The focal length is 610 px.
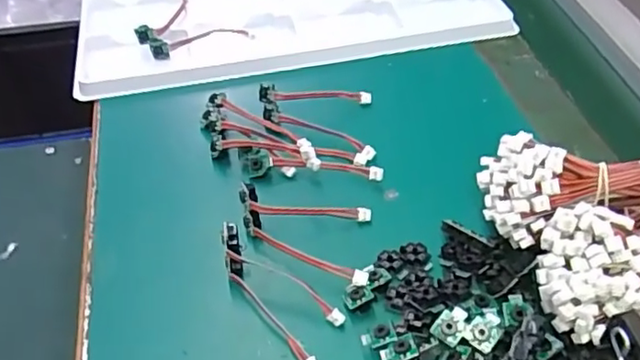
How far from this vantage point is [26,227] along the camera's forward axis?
0.728 m

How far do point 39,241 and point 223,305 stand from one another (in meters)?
0.478

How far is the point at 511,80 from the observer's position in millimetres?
475

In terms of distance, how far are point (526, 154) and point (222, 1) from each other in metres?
0.355

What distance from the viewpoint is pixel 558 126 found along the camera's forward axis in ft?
1.457

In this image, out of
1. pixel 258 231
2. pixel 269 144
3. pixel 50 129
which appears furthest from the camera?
pixel 50 129

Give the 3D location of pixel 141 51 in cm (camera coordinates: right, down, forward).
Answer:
(-14.8, -10.6, 50.5)

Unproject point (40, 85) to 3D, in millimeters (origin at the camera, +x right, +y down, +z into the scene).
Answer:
(-459, -154, 994)

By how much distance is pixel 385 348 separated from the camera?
0.300 meters

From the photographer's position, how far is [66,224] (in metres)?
0.715

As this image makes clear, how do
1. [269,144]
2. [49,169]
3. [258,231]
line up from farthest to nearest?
1. [49,169]
2. [269,144]
3. [258,231]

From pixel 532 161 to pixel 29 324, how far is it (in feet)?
2.088

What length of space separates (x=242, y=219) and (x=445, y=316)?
13.1cm

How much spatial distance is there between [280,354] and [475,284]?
4.37 inches

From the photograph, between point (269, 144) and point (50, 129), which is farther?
point (50, 129)

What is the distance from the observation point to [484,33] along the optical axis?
51.8cm

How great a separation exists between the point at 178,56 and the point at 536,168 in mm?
305

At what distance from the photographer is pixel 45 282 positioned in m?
0.727

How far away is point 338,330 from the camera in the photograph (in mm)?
329

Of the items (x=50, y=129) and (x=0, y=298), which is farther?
(x=50, y=129)

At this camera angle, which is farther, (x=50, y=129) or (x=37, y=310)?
(x=50, y=129)

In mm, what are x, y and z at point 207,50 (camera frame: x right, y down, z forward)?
(-93, -106, 503)

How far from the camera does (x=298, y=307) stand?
0.353 m
